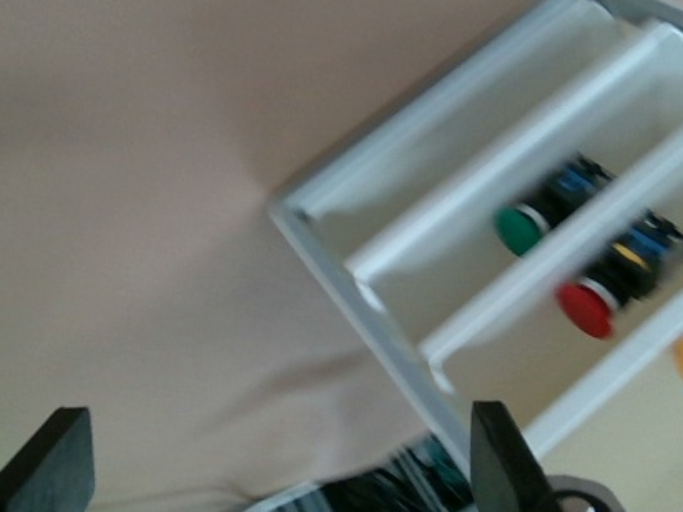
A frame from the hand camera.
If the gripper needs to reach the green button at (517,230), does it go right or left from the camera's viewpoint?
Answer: right
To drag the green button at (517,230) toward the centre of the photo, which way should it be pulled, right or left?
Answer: left
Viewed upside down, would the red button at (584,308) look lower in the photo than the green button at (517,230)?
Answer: no
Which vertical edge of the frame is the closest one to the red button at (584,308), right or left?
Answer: right
